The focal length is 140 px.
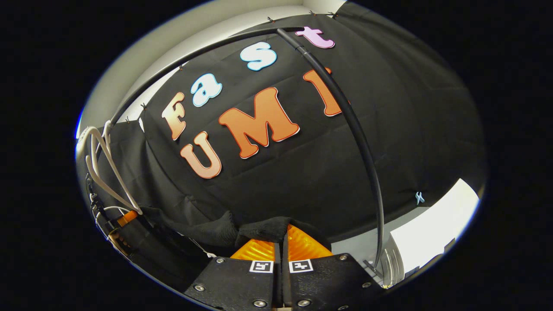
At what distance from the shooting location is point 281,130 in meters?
0.697

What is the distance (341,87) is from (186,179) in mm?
1224

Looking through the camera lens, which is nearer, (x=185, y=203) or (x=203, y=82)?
(x=203, y=82)

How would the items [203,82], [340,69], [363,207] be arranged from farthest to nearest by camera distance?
1. [363,207]
2. [203,82]
3. [340,69]

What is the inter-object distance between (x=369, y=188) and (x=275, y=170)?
622mm

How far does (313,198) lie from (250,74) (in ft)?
3.033

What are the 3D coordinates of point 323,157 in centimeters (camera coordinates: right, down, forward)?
(24.8, -1.2, 71.6)

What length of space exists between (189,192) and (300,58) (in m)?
1.249

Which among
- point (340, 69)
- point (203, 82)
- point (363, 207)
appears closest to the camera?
point (340, 69)

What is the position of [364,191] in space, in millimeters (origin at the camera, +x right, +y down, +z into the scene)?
(565, 238, 745)

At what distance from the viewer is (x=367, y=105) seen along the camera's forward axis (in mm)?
606

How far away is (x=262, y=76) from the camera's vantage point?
0.630 meters

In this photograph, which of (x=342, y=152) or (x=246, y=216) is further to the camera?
(x=246, y=216)

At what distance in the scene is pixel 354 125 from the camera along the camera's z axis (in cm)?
19.1

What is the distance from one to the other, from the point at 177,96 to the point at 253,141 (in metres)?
0.728

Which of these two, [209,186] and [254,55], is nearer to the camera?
[254,55]

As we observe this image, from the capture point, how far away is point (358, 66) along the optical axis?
1.757 ft

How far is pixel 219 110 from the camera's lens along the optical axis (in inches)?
27.96

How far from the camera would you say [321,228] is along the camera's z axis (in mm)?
888

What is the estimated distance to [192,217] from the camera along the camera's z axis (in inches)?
31.81

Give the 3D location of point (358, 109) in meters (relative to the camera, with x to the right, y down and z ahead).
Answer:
(0.448, -0.311, 0.623)

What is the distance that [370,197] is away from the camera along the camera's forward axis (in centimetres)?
75.4

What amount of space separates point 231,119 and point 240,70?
35.5 cm
